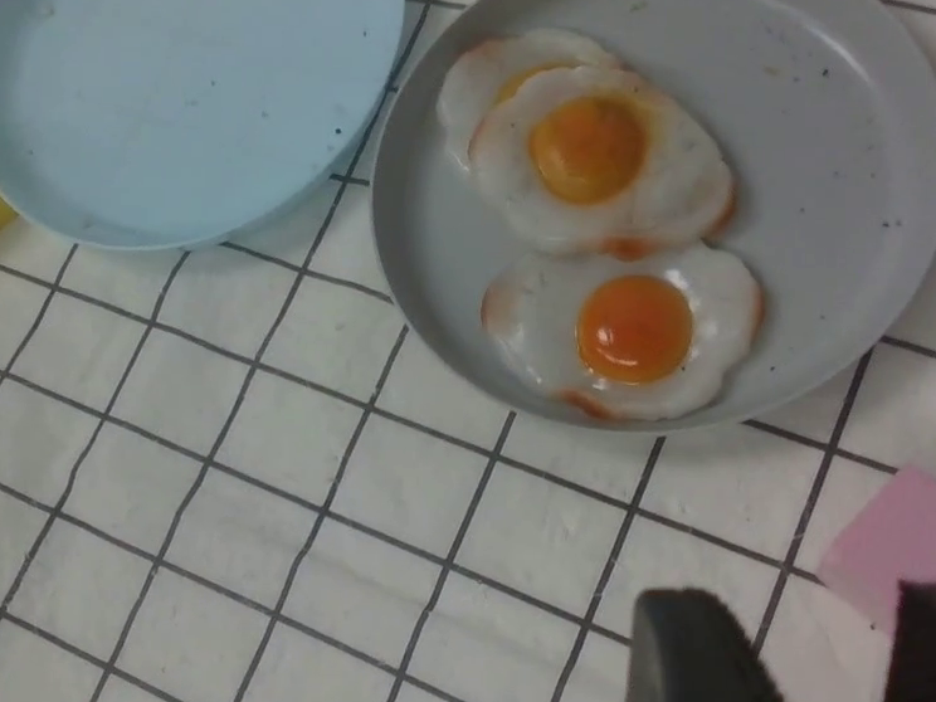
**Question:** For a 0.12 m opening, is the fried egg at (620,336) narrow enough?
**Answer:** yes

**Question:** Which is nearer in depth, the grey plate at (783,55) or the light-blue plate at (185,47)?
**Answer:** the grey plate

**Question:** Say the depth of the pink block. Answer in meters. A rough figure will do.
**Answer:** 0.31 m

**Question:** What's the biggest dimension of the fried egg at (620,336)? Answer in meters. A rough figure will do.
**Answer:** 0.08 m

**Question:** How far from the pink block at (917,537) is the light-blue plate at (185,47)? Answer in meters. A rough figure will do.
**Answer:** 0.33 m

